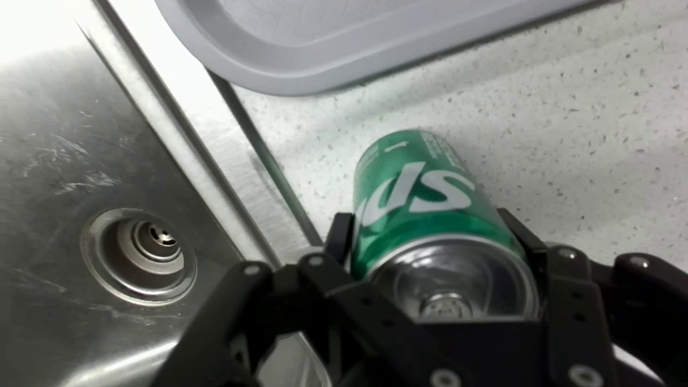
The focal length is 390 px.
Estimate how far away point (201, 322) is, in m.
0.096
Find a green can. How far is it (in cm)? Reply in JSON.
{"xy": [438, 251], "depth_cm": 12.2}
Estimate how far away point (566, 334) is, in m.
0.081
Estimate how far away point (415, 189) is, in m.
0.142
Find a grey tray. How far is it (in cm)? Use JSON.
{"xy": [290, 47], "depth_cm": 18.2}
